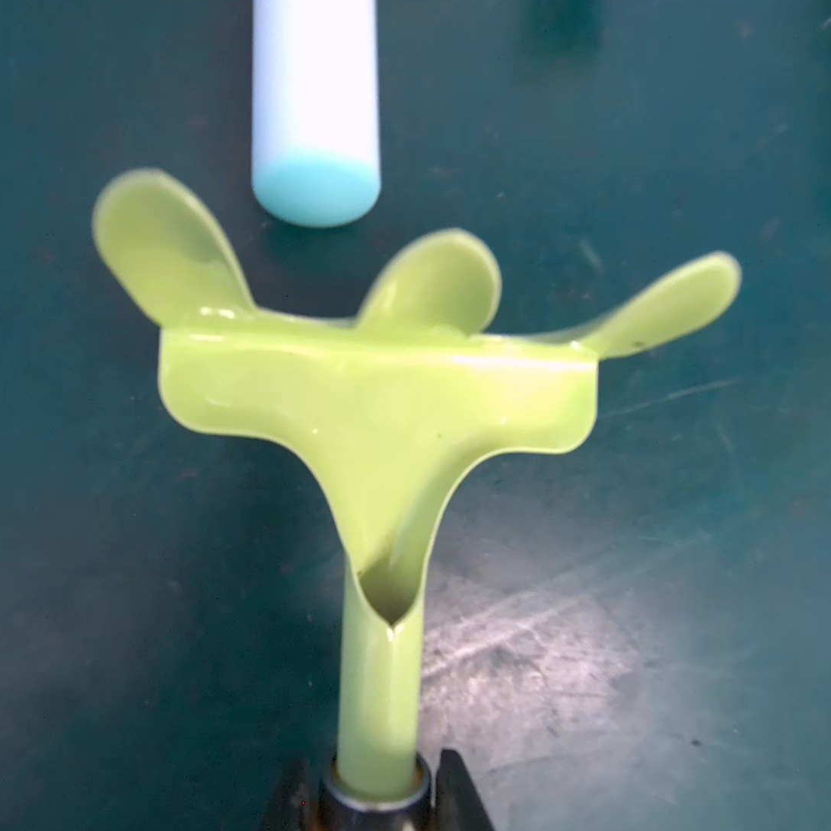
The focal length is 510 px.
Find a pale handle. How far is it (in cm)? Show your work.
Location: (314, 97)
Edges: (252, 103), (378, 103)
Span in pixels = 378 - 252 = 126 px
Actual span ≈ 2.4 cm
Depth = focal length * actual span / span in pixels = 510 * 2.4 / 126 = 9.7 cm
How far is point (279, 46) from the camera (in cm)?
9.3
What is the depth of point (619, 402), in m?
0.126
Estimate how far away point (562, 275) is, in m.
0.123
